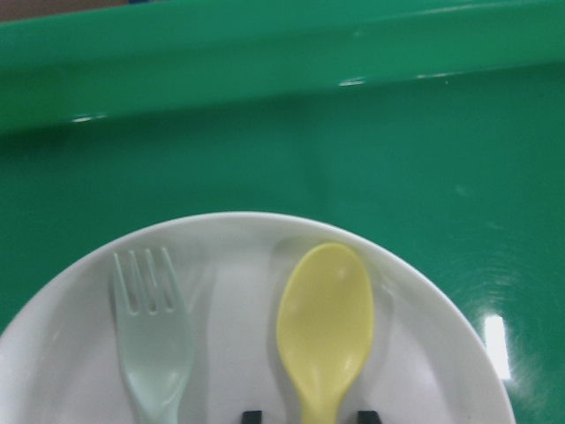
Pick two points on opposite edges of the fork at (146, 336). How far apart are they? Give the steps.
True size ≈ 2.5 cm
Endpoints: (117, 340), (190, 332)
Size in pixels = √((190 − 117)² + (340 − 332)²) = 73 px
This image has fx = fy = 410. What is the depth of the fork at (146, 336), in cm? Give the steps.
Depth = focal length × true size / size in pixels = 410 × 2.5 / 73 = 14.0 cm
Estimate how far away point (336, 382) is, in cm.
14.0
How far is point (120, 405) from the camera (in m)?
0.146
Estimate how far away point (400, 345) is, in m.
0.149
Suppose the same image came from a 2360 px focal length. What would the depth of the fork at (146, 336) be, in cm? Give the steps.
Depth = focal length × true size / size in pixels = 2360 × 2.5 / 73 = 80.8 cm
